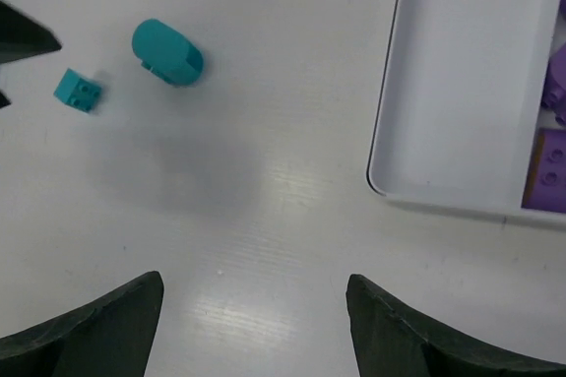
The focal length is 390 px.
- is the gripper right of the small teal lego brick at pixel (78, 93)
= yes
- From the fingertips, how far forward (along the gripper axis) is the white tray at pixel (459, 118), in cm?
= 18.4
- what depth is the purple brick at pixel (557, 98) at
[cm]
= 26.2
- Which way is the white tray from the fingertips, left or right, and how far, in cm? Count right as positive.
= 15.5
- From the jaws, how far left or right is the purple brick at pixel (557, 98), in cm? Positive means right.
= 20.3
